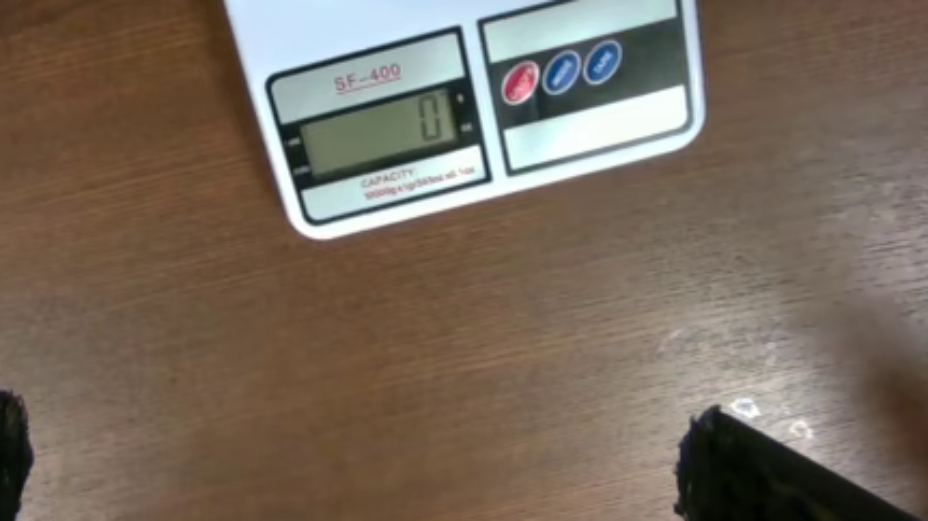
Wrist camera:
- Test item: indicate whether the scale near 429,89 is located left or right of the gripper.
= right
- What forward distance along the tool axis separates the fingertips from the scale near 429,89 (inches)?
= 6.3
